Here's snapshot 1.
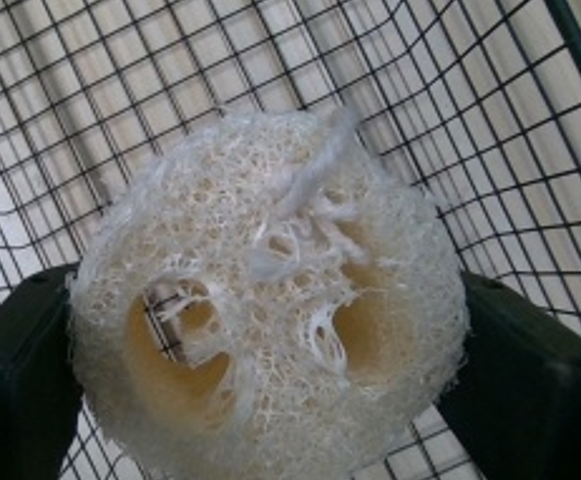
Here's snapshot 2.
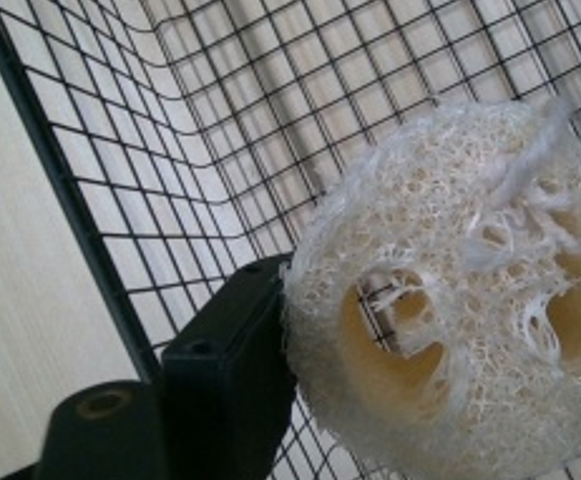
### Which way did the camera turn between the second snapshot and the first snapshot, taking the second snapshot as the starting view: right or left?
Right

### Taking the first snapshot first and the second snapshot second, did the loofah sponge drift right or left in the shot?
Right

